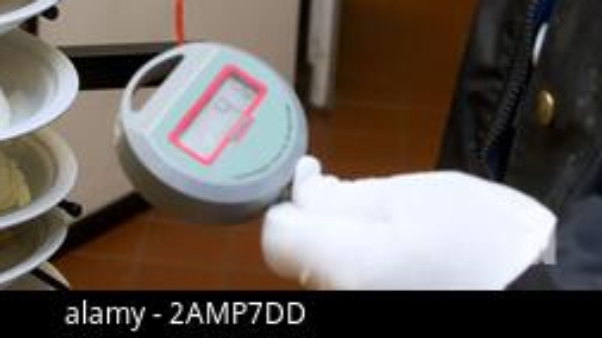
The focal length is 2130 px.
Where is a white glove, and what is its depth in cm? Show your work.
Position in the image: (405, 232)
Edges: (262, 232), (553, 234)
Span in the image = √((553 − 262)² + (234 − 232)²) = 291 px
Real span ≈ 16.3 cm
Distance = focal length × real span / span in the image = 2130 × 16.3 / 291 = 119.3 cm
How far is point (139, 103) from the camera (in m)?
1.203
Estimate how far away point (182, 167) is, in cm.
117.0
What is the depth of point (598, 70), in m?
1.248
